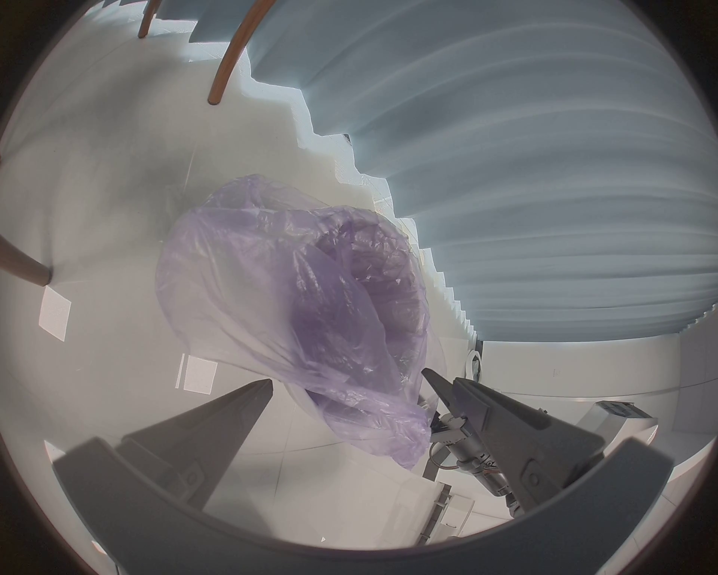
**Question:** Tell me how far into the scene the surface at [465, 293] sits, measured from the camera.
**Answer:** 108.9 cm.

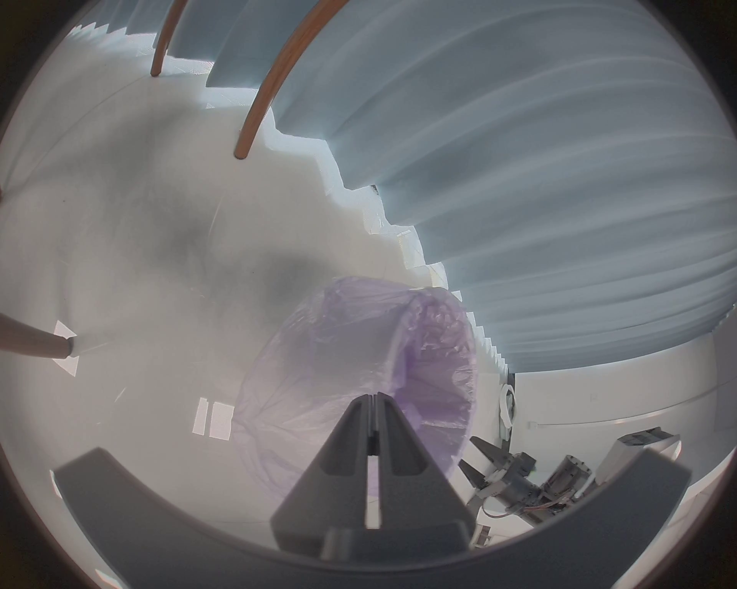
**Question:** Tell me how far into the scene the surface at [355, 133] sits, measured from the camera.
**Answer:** 37.2 cm.

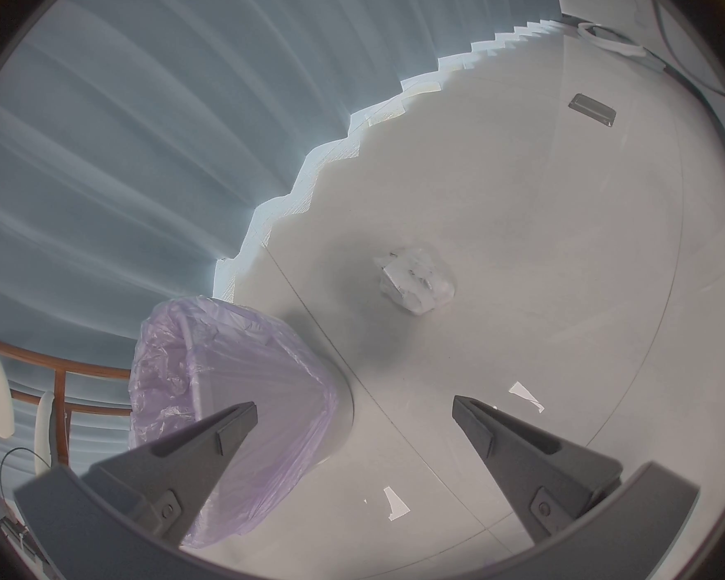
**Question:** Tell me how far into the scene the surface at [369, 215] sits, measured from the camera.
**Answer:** 40.9 cm.

